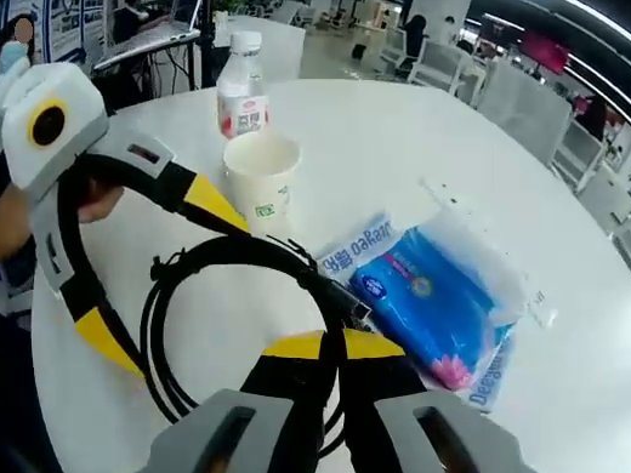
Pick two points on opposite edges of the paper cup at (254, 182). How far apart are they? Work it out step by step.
Physical size ~ 5.4 cm
Edges: (227, 180), (289, 185)
Size in the image = sqrt((289 - 227)**2 + (185 - 180)**2) = 62 px
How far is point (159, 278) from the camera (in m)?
0.14
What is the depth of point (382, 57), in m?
2.97
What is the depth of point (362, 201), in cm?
32.0
